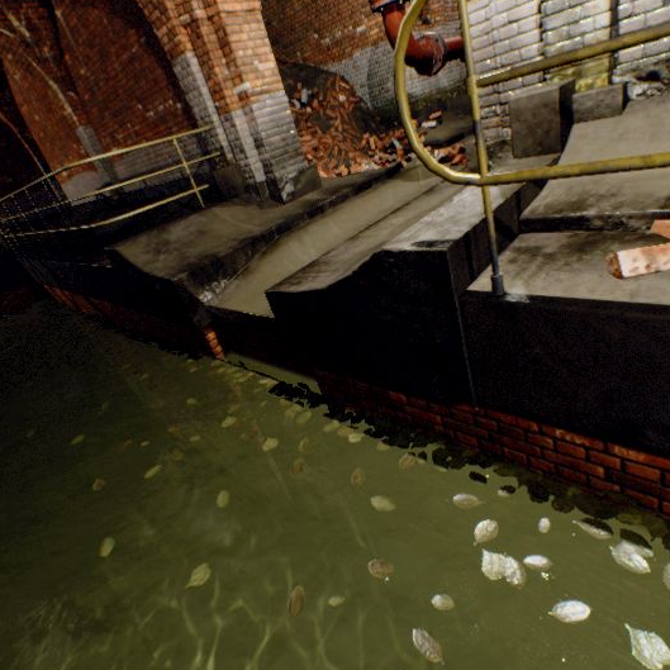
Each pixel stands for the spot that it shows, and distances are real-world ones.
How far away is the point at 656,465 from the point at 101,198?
12672 millimetres

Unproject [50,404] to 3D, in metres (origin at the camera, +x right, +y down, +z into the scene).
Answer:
(-7.91, 1.90, 11.67)

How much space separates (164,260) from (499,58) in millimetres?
4105

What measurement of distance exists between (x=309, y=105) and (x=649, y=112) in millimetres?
8838

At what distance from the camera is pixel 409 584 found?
4.79 metres

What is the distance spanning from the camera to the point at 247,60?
535cm

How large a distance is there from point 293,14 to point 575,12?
9.40 m

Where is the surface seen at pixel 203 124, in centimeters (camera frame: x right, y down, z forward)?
(-200, -322, 606)

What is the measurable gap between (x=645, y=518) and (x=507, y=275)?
4.59 feet

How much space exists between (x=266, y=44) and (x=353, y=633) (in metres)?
7.88

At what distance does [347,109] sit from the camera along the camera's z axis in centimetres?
990

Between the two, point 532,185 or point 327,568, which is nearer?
point 532,185

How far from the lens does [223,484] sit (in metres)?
7.78

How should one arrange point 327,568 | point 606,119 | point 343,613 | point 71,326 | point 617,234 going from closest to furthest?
point 617,234, point 606,119, point 343,613, point 327,568, point 71,326

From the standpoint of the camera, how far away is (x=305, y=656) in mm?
5352

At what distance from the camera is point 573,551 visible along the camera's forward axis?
261 centimetres

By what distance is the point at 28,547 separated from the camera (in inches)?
362

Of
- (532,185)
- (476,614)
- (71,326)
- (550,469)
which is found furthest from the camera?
(71,326)

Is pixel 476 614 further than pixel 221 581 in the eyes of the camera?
No

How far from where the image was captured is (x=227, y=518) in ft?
24.2

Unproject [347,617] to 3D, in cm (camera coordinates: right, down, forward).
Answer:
(17, 358, 540)

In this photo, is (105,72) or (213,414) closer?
(213,414)

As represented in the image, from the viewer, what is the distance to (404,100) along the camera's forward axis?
1.72 metres
